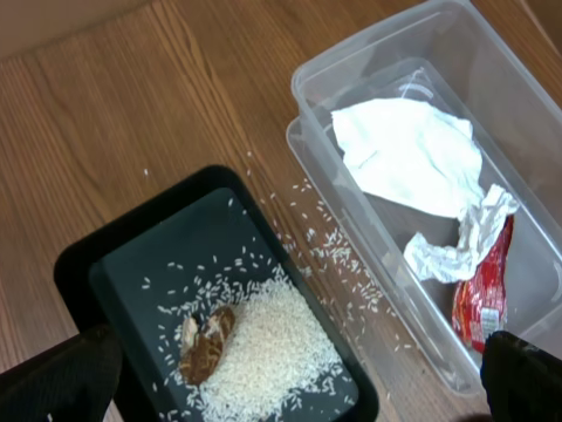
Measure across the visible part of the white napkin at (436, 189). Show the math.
Real size: about 19.2 cm
Edge pixels: (380, 100), (481, 260)
Size in pixels = sqrt((481 - 380)^2 + (260 - 100)^2) = 189 px
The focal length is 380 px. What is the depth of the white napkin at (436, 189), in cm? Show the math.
Depth = focal length * real size / size in pixels = 380 * 19.2 / 189 = 38.6 cm
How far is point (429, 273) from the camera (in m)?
0.347
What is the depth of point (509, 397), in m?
0.084
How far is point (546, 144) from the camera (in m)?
0.345
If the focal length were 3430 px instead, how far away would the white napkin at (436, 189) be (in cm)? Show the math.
Depth = focal length * real size / size in pixels = 3430 * 19.2 / 189 = 348.4 cm
